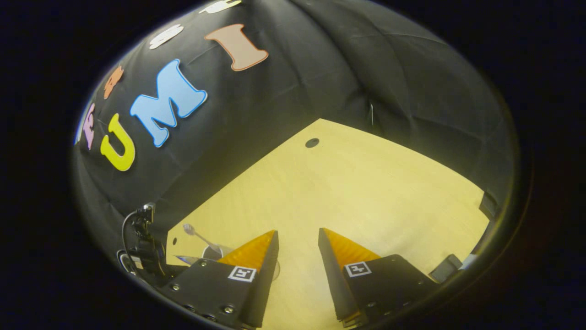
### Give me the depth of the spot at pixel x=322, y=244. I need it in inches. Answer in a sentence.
The spot at pixel x=322, y=244 has a depth from the camera of 5.1 in.

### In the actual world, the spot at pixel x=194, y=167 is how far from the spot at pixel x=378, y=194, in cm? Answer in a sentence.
The straight-line distance between the spot at pixel x=194, y=167 and the spot at pixel x=378, y=194 is 63.3 cm.

